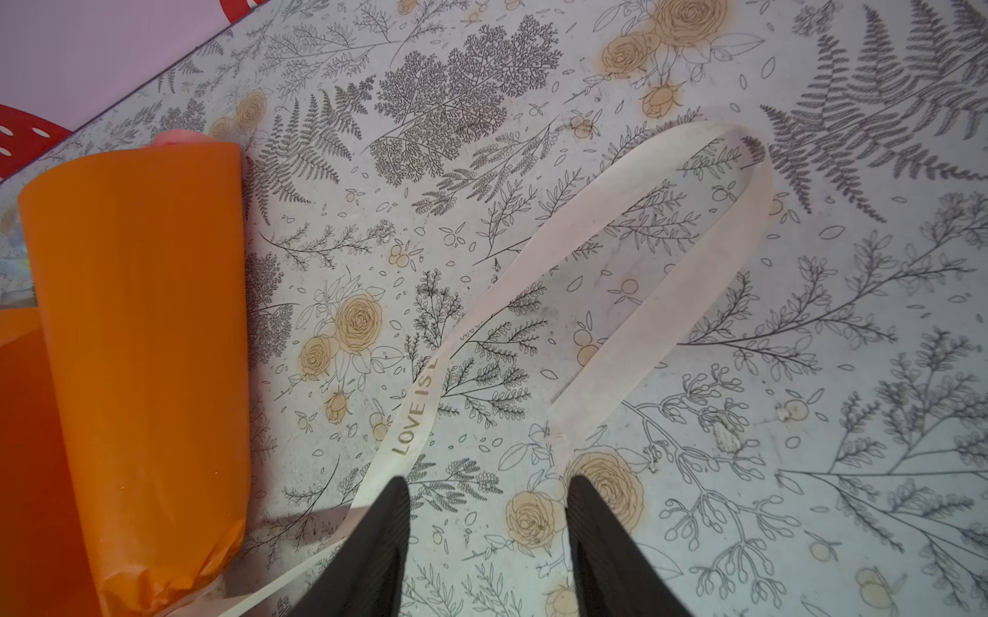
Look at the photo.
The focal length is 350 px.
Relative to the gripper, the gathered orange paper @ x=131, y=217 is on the left.
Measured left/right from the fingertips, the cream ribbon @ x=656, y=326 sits 9.2 cm right.
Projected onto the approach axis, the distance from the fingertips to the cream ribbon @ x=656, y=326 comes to 9.6 cm.
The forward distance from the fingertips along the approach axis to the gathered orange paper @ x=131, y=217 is 16.2 cm.
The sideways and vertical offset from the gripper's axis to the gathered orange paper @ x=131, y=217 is 22.7 cm left and 3.2 cm up.
